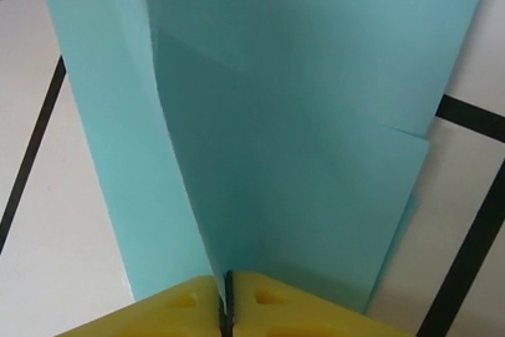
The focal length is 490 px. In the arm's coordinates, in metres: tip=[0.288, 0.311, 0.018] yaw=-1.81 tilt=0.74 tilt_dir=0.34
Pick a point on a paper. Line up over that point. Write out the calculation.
Paper: pixel (317, 27)
Spot straight below the gripper: (242, 293)
Gap right in the image ≈ 0.019 m
Gap up in the image ≈ 0.051 m
Image right, in the arm's axes = (cos(yaw), sin(yaw)) = (cos(-1.81), sin(-1.81)) = (-0.237, -0.972)
Image up, in the arm's axes = (-sin(yaw), cos(yaw)) = (0.972, -0.237)
Move = gap right × image right + gap up × image up = 0.019 × (-0.237, -0.972) + 0.051 × (0.972, -0.237) = (0.045, -0.031) m
Target = tip + move = (0.288, 0.311) + (0.045, -0.031) = (0.333, 0.280) m
Length of the move = √(0.045² + (-0.031)²) = 0.055 m
Lined up to begin with (within 0.02 m)? 0.055 ≥ 0.02, so no
